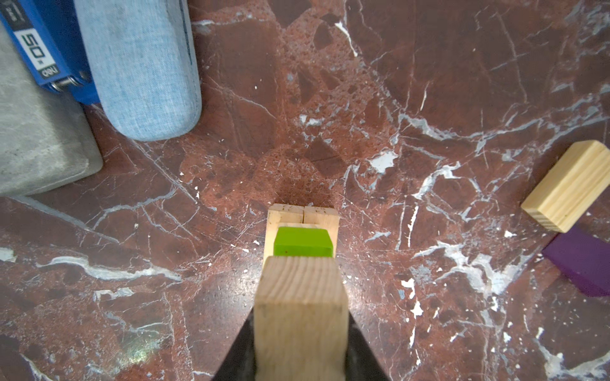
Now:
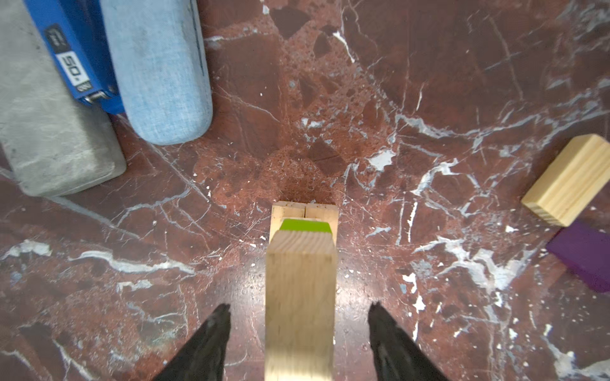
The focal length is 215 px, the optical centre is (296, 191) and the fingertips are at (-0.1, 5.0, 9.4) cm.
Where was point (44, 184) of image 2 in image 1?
[3, 183]
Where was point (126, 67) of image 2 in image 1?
[100, 50]
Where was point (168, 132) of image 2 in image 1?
[151, 127]
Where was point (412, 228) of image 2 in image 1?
[412, 233]
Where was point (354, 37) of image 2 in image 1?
[357, 28]
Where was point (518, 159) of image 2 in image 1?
[520, 163]
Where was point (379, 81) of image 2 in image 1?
[383, 78]
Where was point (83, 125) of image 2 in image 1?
[50, 116]
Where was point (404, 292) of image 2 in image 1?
[403, 297]
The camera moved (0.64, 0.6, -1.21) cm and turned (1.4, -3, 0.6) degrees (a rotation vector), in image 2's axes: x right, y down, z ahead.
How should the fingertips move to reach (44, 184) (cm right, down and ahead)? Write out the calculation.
In image 1: (3, 183)
Lens distortion: small, but non-square pixels can throw off triangulation
Depth ≈ 16.6 cm
Right of the camera ≈ -19.6 cm
Down from the camera ≈ -0.6 cm
Offset = (right, down, depth) - fingertips = (-19.6, -0.6, 16.6) - (-0.1, 5.0, 9.4) = (-19.5, -5.6, 7.2) cm
If I closed now, would that point be between the fingertips? no
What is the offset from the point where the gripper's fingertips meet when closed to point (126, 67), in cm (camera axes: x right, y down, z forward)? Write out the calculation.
In image 1: (100, 50)
Lens distortion: small
With the camera's turn undone = (100, 50) rotated by (-1.4, 3, -0.6) degrees = (121, 65)
Disparity in x = 121 - 126 = -5 px, too small to triangulate
Depth ≈ 15.1 cm
Right of the camera ≈ -12.0 cm
Down from the camera ≈ -8.2 cm
Offset = (right, down, depth) - fingertips = (-12.0, -8.2, 15.1) - (-0.1, 5.0, 9.4) = (-11.9, -13.2, 5.7) cm
If I closed now, would that point be between the fingertips? no
